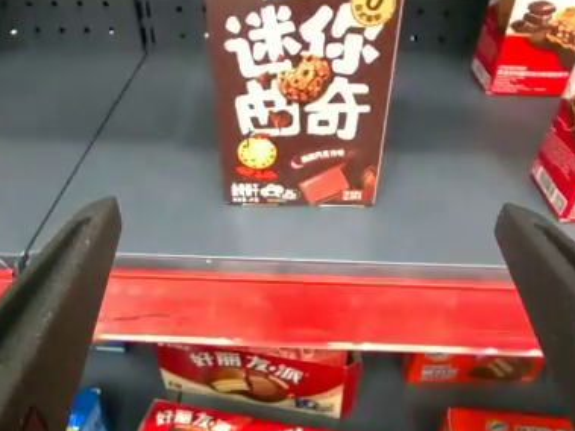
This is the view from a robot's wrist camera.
Query: For the spot at (314, 413) and the spot at (15, 29), which is farther from the camera?
A. the spot at (314, 413) B. the spot at (15, 29)
Result: A
Query: For the spot at (311, 389) and the spot at (392, 298), which is farther from the camera?
A. the spot at (392, 298) B. the spot at (311, 389)
Result: B
Query: For the spot at (126, 418) and the spot at (3, 147), which is farther from the camera?
A. the spot at (3, 147) B. the spot at (126, 418)
Result: B
